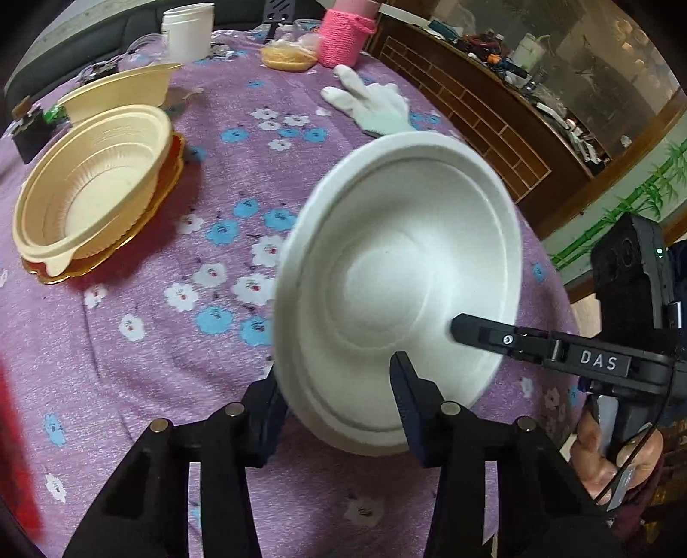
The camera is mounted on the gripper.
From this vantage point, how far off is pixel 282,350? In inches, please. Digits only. 2.9
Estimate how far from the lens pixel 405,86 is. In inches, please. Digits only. 13.0
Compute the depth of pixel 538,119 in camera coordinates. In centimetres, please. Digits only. 51.8
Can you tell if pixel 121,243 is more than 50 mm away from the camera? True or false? true
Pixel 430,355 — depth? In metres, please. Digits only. 0.148
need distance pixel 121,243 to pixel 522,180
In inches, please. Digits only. 38.6
